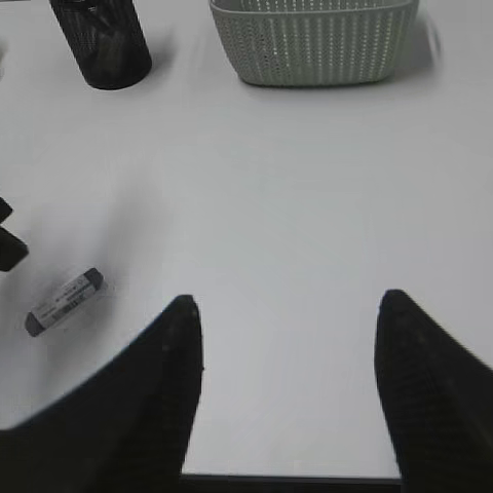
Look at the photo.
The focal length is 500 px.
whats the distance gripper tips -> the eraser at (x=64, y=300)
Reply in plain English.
Approximately 0.31 metres.
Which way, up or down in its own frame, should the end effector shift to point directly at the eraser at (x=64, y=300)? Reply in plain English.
Move the gripper down.
